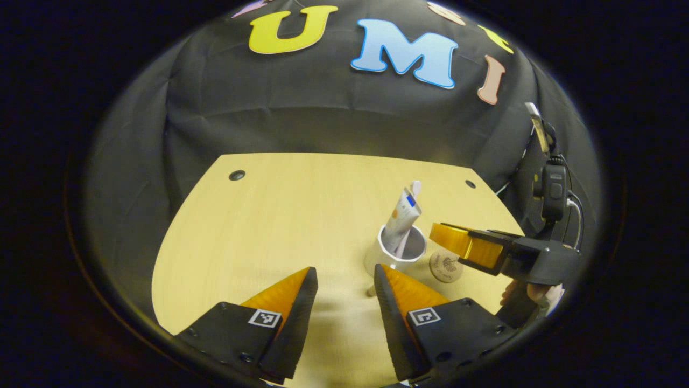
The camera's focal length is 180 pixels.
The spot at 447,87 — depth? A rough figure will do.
Seen from the camera, the spot at 447,87 lies at a depth of 18 inches.

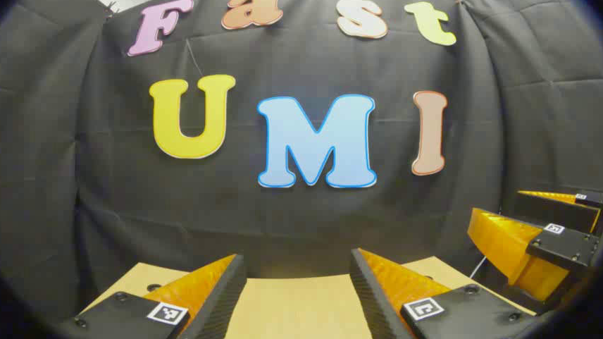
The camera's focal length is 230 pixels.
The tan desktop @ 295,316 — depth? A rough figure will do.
Seen from the camera, the tan desktop @ 295,316 lies at a depth of 18 inches.

